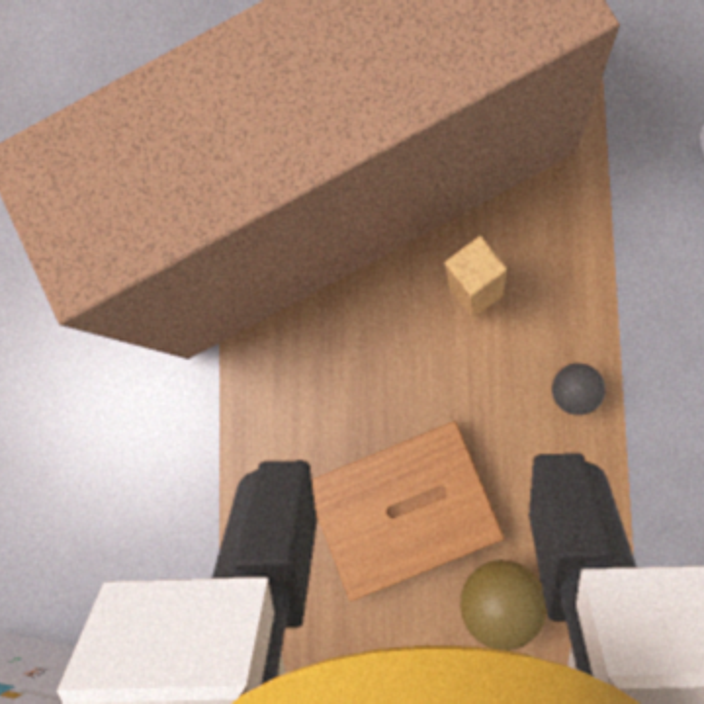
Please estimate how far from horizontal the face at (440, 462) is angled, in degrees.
0

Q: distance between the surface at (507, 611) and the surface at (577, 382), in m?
0.107

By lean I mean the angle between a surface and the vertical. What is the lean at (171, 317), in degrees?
0

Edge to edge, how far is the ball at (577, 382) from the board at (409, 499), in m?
0.048

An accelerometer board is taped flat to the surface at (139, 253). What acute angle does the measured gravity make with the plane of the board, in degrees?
90

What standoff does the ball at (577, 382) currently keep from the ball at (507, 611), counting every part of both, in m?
0.074

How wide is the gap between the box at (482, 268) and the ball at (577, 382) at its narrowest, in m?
0.047

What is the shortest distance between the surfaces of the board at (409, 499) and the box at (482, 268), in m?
0.053

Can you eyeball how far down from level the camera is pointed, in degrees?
78

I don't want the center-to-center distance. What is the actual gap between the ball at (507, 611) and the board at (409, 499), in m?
0.007

